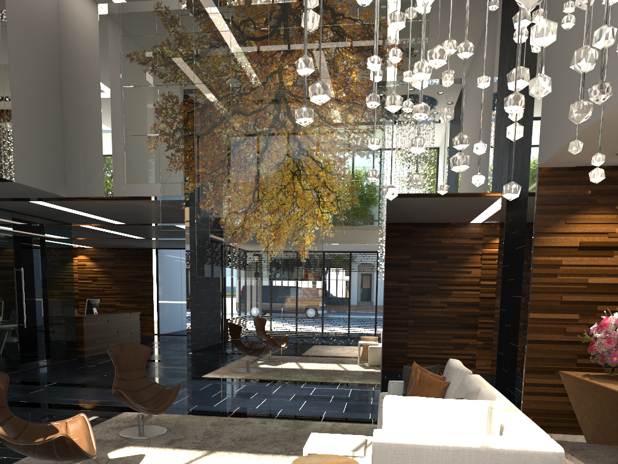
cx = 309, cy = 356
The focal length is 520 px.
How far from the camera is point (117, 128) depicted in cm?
732

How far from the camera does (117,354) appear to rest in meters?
5.49

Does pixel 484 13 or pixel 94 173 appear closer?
pixel 484 13

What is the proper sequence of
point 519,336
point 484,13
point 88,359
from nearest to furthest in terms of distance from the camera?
point 519,336 → point 484,13 → point 88,359

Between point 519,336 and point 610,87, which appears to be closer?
point 610,87

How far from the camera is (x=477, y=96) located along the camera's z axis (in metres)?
6.61

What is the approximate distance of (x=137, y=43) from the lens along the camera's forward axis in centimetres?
622

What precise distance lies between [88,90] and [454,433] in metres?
7.16

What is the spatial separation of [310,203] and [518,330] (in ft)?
9.23

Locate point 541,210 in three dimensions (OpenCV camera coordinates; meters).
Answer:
(2.40, -1.51, 5.38)

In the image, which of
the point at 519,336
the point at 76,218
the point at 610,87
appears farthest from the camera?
the point at 76,218

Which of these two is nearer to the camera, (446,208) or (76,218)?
(446,208)

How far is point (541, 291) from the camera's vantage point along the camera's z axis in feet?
18.0

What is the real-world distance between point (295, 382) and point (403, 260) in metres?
3.82

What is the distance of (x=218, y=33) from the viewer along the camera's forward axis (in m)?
6.07

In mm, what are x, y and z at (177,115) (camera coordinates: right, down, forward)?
(-1586, -2908, 6259)

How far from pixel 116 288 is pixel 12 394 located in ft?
33.5

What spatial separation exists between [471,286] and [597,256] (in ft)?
14.3

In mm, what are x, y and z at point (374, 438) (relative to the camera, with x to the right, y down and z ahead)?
(371, 463, 2951)

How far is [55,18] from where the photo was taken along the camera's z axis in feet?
23.6

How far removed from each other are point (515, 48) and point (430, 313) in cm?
454

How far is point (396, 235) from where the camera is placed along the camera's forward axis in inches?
385

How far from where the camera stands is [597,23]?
3.91 metres
